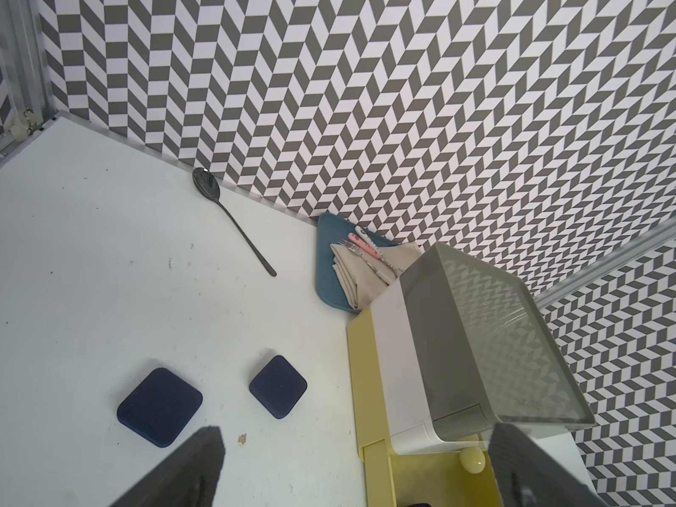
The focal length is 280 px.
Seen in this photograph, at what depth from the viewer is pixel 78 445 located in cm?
25.0

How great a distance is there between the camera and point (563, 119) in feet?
1.655

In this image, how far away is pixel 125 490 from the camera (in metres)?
0.247

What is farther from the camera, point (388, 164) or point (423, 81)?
point (388, 164)

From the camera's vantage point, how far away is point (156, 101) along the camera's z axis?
43.7 cm

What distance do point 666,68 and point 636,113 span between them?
6.5 cm

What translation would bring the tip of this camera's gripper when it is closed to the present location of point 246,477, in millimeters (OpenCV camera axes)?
(-102, 171, 204)

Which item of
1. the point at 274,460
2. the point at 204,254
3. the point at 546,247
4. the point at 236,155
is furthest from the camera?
the point at 546,247

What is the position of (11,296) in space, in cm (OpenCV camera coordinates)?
(-32.8, 4.1, 28.9)

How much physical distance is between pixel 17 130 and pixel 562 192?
93.5 cm

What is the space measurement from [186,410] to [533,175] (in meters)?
0.698

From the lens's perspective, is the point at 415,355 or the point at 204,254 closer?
the point at 415,355

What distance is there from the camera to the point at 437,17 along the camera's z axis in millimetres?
393

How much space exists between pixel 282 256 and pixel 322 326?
0.435 feet

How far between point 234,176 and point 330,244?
0.696 feet

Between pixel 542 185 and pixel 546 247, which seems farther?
pixel 546 247

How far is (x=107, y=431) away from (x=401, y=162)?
541 mm

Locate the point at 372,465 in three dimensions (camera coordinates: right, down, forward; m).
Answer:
(0.043, 0.256, 0.350)

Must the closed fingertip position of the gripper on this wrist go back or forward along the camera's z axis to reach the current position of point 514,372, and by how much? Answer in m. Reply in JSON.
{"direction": "forward", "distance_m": 0.205}

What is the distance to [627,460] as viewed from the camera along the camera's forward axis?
0.627 metres

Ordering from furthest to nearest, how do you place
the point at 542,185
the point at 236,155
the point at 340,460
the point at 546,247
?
the point at 546,247, the point at 542,185, the point at 236,155, the point at 340,460

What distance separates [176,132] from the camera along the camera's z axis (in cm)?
47.2

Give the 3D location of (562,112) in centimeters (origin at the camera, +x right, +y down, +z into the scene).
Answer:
(38.4, -22.7, 49.6)

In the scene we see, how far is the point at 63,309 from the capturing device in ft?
0.991

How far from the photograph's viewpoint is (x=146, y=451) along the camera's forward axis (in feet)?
0.884

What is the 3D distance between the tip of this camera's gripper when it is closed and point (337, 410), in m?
0.337

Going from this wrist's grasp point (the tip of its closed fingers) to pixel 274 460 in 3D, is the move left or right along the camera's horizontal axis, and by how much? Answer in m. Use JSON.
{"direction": "left", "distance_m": 0.076}
